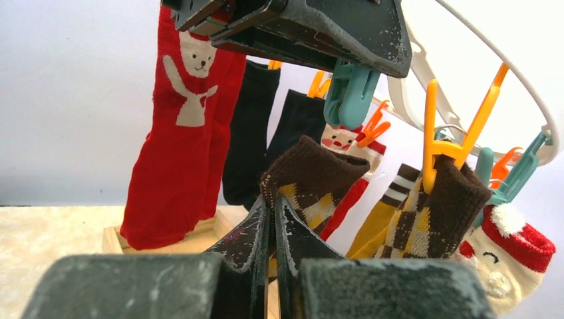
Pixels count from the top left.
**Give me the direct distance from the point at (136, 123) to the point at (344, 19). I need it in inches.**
around 25 inches

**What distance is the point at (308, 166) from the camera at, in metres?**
around 0.13 metres

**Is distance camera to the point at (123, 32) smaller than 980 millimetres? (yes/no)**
yes

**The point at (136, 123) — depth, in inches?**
around 25 inches

